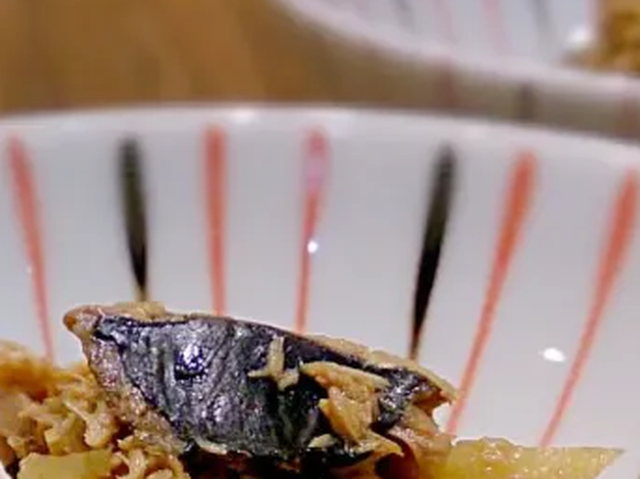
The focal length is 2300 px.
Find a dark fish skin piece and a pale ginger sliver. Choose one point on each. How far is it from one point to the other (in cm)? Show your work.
Dark fish skin piece: pixel (232, 388), depth ≈ 18.0 cm
Pale ginger sliver: pixel (519, 466), depth ≈ 18.5 cm
Offset in the image plane ≈ 2.4 cm
Depth offset = 18.5 - 18.0 = 0.5 cm
Straight-line distance = √(offset in the image plane² + depth offset²) = √(2.4² + 0.5²) = 2.5 cm
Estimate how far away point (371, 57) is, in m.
0.270
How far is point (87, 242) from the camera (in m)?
0.243
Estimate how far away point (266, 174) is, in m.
0.244
